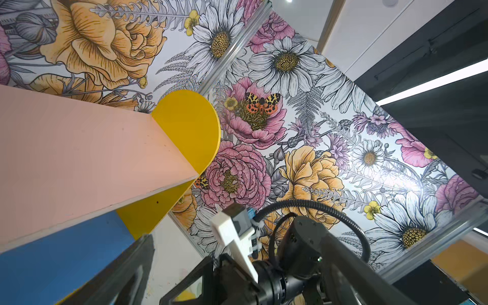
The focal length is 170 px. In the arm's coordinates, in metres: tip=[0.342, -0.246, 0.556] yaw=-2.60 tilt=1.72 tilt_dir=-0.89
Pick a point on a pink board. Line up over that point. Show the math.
Pink board: pixel (87, 157)
Going straight down, the gripper lands: below the picture
Offset right in the picture ≈ -0.152 m
Offset up in the picture ≈ 0.145 m
Picture right, in the arm's axes = (cos(yaw), sin(yaw)) = (cos(-2.60), sin(-2.60)) = (-0.857, -0.516)
Picture up, in the arm's axes = (-sin(yaw), cos(yaw)) = (0.516, -0.857)
Move = offset right × picture right + offset up × picture up = -0.152 × (-0.857, -0.516) + 0.145 × (0.516, -0.857) = (0.205, -0.046) m
New position = tip + move = (0.342, -0.246) + (0.205, -0.046) = (0.547, -0.292) m
Distance to move = √(0.205² + (-0.046)²) = 0.210 m
Lined up to begin with (within 0.02 m)? 0.210 ≥ 0.02, so no
